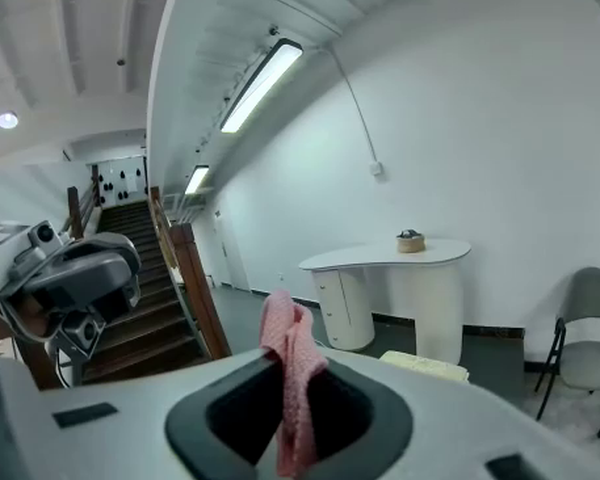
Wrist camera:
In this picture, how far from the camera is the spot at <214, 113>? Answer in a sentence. Measured from the camera, the spot at <214, 113> is 204.0 centimetres away.
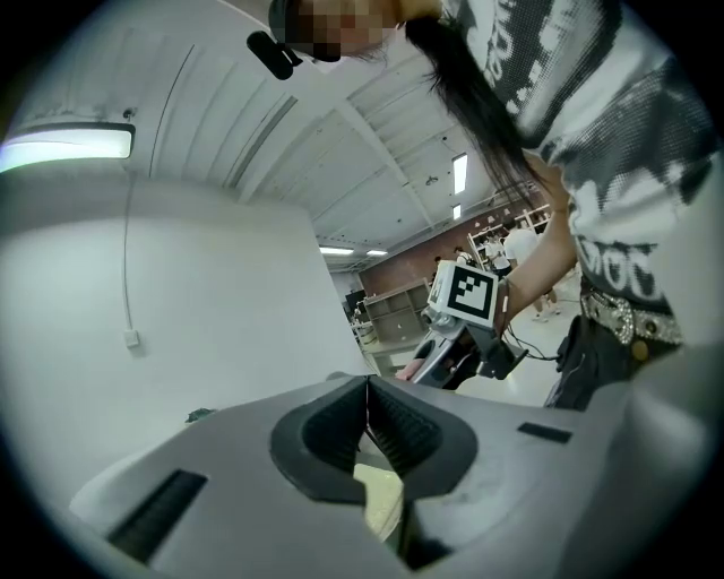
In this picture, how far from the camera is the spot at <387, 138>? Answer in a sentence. Measured from the camera, the spot at <387, 138> is 160.0 centimetres away.
